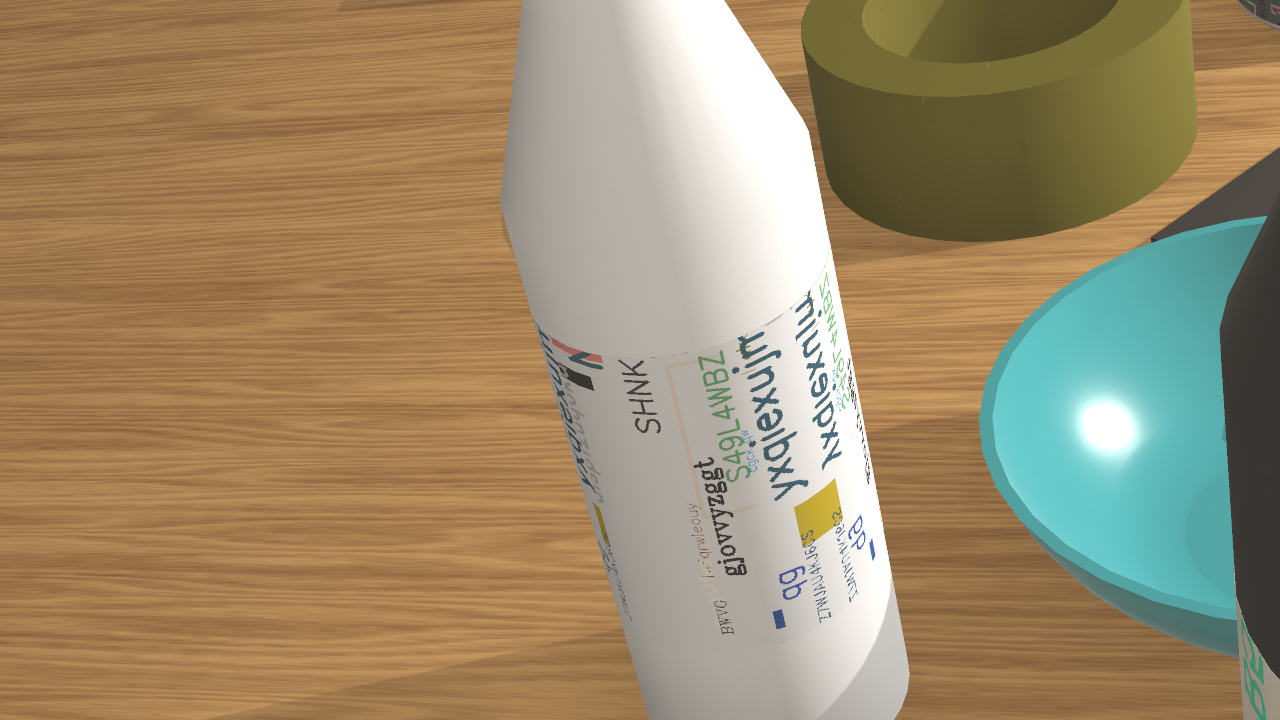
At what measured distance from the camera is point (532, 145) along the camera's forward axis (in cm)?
38.2

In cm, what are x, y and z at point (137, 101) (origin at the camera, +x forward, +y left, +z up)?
(80.3, 19.1, 9.8)

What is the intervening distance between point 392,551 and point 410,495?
0.89 inches

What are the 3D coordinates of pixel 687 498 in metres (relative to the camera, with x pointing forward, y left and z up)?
(0.410, -0.009, -0.027)

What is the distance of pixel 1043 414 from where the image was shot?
19.39 inches

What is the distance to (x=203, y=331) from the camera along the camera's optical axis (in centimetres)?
65.6

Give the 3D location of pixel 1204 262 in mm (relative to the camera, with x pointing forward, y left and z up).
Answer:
(513, -137, 24)

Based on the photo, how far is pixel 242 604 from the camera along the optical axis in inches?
21.37

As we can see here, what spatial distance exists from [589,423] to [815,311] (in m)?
0.049

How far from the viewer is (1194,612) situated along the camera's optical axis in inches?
16.17

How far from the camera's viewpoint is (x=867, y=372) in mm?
567

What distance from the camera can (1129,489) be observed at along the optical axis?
19.49 inches

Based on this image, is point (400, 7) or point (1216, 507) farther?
point (400, 7)

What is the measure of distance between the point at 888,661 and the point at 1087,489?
0.070m

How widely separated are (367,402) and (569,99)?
0.249m

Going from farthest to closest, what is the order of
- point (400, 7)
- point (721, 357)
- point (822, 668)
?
point (400, 7)
point (822, 668)
point (721, 357)

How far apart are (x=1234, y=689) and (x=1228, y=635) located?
41mm

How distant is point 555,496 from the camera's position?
552 millimetres

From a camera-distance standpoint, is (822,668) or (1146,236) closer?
(822,668)

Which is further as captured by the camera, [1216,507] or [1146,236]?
[1146,236]

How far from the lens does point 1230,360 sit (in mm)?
238

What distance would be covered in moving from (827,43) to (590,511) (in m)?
0.231

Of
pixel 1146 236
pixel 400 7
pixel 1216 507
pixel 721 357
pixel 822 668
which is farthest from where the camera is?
pixel 400 7
